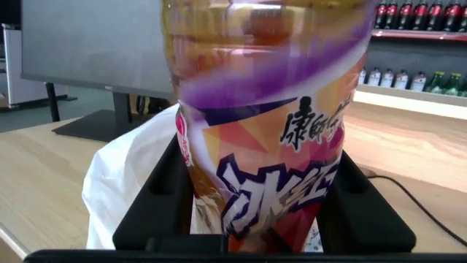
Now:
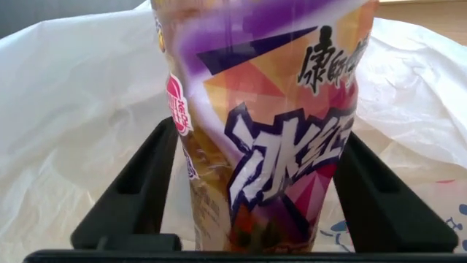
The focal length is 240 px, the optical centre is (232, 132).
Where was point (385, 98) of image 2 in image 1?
hidden
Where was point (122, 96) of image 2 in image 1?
[164, 137]
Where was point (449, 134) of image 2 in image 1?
hidden
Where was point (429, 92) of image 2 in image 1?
hidden
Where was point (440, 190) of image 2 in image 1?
hidden
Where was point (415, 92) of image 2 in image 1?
hidden
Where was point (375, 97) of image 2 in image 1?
hidden
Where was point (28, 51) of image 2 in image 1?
[149, 126]
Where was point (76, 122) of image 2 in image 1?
[149, 146]
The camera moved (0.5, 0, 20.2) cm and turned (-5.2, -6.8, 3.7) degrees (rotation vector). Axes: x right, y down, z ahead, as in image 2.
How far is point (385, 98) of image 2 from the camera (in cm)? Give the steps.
Match in image 1: hidden, so can't triangulate
Estimated depth: about 16.7 cm
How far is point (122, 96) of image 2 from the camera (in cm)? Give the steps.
Match in image 1: (164, 137)
Lens distortion: small
Corrected for the turn = (164, 137) rotated by (5.2, 6.8, -3.7) degrees = (194, 119)
Shift in x = 194 - 122 = 72 px
Pixels from centre = 194 - 232 = -38 px
Depth = (focal length * move right - pixels from centre * move ahead) / shift = (240 * 0.5 - (-38) * 20.2) / 72 = (120 - (-767.6)) / 72 = 887.6 / 72 = 12.3 cm
